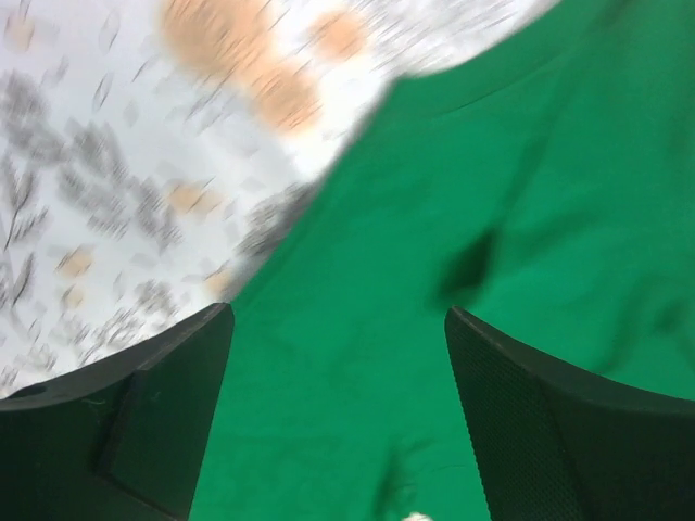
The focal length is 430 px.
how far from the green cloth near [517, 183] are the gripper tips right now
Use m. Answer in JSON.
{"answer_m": 0.151}
